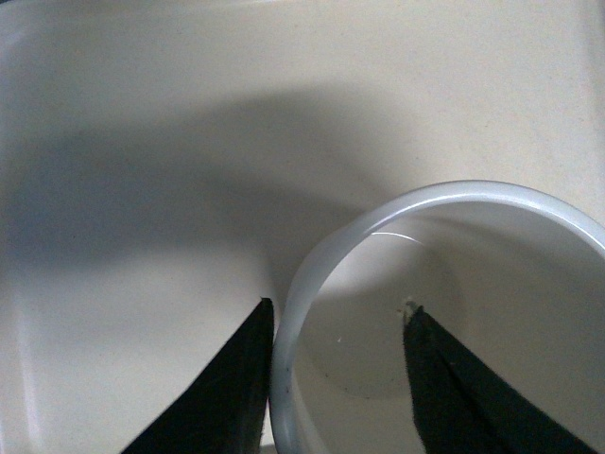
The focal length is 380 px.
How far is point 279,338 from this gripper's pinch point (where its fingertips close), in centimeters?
2.4

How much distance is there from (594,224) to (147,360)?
14.8cm

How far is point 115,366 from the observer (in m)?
0.145

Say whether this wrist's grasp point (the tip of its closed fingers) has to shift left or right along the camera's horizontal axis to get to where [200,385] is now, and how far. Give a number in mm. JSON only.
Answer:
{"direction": "left", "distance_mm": 27}

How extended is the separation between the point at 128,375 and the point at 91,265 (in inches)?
1.79

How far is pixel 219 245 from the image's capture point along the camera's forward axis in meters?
0.150

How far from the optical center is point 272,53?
15.7cm

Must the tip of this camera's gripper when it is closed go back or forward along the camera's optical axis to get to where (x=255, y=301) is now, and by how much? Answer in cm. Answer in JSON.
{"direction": "forward", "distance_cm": 4.7}

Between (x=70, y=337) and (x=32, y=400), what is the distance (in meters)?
0.027

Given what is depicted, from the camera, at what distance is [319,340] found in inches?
5.75

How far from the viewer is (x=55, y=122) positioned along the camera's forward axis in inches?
5.91

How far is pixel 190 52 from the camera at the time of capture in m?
0.155

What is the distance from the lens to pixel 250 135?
153 millimetres

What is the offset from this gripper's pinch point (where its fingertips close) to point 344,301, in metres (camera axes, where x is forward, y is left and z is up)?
(0.046, -0.008, -0.005)

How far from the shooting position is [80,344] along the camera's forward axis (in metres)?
0.145

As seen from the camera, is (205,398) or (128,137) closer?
(205,398)

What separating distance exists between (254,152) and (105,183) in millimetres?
61

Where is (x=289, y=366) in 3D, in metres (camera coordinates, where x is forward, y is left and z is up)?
(0.082, 0.003, -0.029)

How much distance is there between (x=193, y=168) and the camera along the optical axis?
0.151 metres

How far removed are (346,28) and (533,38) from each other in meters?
0.084

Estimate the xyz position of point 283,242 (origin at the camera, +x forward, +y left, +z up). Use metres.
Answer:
(0.150, 0.008, -0.004)

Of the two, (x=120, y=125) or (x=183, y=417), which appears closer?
(x=183, y=417)

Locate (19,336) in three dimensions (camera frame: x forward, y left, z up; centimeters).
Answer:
(14.4, 10.9, -4.0)

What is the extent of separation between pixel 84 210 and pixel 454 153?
15.2 cm
